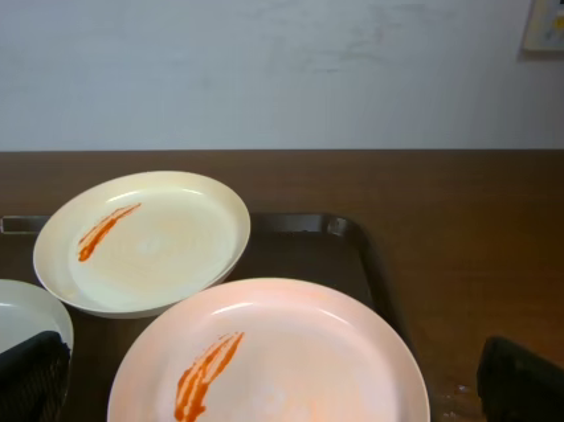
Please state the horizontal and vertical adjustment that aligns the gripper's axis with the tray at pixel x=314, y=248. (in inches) Move 1.6 inches right and 5.7 inches down.
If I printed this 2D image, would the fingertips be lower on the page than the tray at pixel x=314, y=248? Yes.
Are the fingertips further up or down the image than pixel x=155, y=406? In the image, the fingertips appear further up.
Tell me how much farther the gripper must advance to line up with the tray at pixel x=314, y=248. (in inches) Around 11.3 inches to go.
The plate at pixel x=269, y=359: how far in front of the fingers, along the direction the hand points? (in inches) 5.9 inches or so.
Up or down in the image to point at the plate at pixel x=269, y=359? Down from the camera's view.
